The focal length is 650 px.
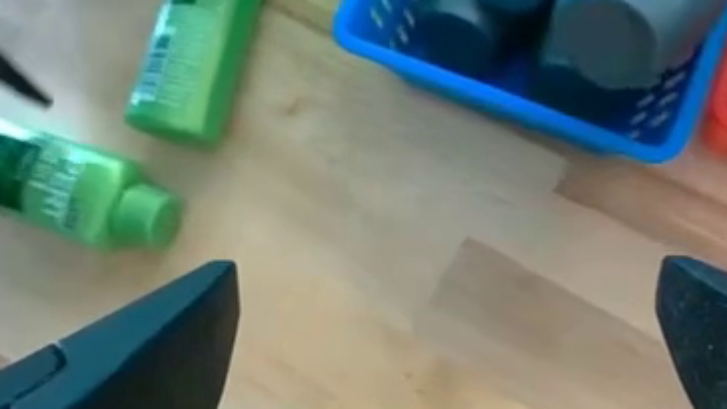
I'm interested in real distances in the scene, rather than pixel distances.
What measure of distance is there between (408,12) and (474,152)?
58mm

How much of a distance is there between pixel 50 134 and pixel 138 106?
1.62 inches

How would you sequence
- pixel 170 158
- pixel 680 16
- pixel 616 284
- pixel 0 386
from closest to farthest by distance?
pixel 0 386, pixel 680 16, pixel 616 284, pixel 170 158

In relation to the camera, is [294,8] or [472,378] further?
[294,8]

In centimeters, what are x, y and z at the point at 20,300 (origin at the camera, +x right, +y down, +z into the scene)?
(-13.8, 3.9, 27.0)

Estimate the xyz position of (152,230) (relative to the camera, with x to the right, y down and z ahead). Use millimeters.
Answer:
(-78, 10, 248)

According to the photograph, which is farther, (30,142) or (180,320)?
(30,142)

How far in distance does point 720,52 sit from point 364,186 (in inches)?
5.20

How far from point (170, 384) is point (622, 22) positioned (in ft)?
0.441

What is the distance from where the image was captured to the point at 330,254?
252 mm

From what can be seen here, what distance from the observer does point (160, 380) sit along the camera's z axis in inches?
3.15

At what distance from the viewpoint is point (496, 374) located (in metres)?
0.233

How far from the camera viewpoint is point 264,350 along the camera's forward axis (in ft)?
0.819

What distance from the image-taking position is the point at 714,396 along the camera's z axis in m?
0.089

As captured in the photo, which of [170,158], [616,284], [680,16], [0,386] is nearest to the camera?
[0,386]

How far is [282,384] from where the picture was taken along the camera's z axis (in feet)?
0.807

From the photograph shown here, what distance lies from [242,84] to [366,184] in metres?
0.068

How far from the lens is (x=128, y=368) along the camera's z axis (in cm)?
7.3

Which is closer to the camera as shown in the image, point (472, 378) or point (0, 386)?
point (0, 386)

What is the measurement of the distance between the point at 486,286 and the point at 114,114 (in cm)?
17.0

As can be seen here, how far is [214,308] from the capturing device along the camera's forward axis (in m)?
0.096

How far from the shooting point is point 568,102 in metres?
0.213

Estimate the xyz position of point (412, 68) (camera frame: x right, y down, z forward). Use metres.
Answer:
(0.015, -0.042, 0.201)
